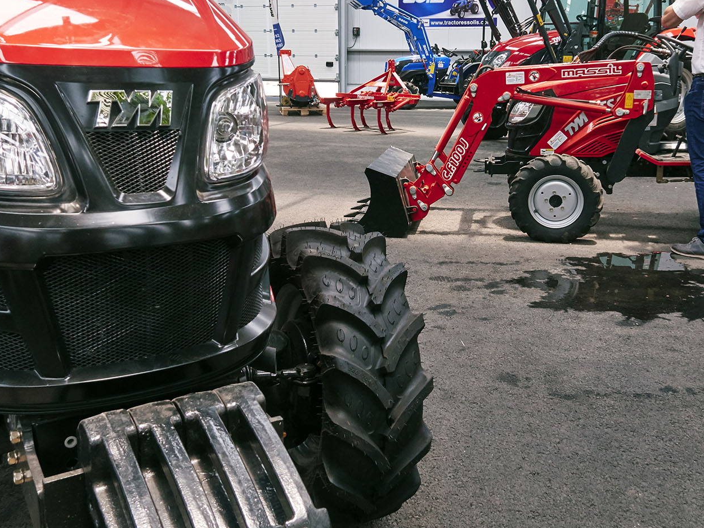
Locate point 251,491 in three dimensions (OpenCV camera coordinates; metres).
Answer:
(-0.18, 0.42, 1.46)

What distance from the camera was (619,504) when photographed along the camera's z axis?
2.41m

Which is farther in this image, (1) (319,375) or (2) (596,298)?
(2) (596,298)

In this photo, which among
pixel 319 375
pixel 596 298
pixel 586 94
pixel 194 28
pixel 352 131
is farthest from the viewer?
pixel 352 131

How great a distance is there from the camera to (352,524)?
90.2 inches

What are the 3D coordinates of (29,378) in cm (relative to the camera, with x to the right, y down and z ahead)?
(-63, 22, 159)

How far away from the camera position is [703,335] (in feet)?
12.7

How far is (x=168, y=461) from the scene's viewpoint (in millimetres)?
1476

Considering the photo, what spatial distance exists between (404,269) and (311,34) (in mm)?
22878

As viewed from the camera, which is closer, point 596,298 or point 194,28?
point 194,28

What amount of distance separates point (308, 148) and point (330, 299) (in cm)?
948

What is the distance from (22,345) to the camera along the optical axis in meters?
1.58

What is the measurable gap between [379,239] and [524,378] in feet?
4.55

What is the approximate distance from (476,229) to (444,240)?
0.47 m

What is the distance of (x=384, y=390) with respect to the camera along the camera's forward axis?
6.49 ft

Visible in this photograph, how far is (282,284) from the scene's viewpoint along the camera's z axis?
2.31 m

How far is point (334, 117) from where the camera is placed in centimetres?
1688

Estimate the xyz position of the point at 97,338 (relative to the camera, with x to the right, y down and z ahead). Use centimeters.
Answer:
(-51, 15, 161)

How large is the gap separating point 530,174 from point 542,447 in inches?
128

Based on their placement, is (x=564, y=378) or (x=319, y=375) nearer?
(x=319, y=375)

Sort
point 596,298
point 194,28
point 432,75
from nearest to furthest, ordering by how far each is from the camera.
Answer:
point 194,28, point 596,298, point 432,75

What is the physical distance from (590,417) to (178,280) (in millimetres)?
1934

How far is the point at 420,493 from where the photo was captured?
250 cm
